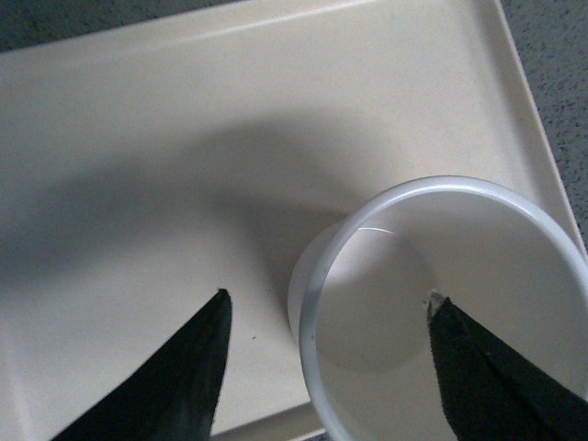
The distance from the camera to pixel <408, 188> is 4.0 inches.
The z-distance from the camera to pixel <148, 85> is 7.5 inches.
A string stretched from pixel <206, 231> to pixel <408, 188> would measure 4.4 inches.
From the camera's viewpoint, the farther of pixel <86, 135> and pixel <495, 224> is pixel <86, 135>.
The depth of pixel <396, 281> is 7.3 inches.
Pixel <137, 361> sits 6.8 inches from the camera.
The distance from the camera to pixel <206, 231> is 7.2 inches.
